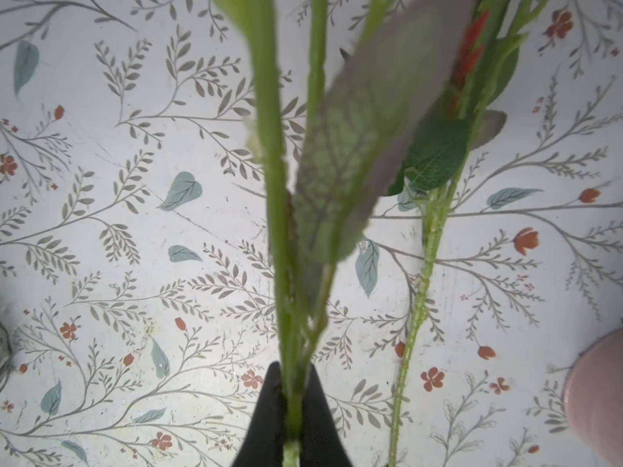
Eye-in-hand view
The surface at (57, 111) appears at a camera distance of 6.0 in.
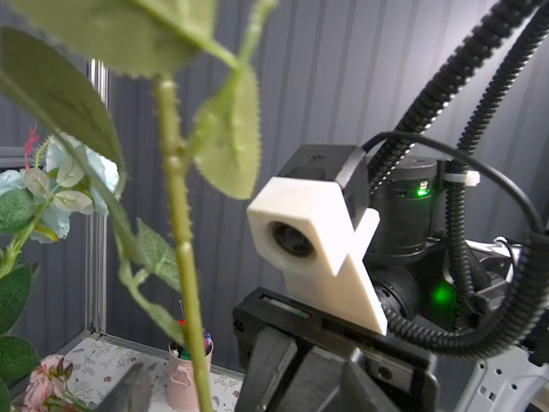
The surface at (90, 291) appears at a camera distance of 28.7 in.
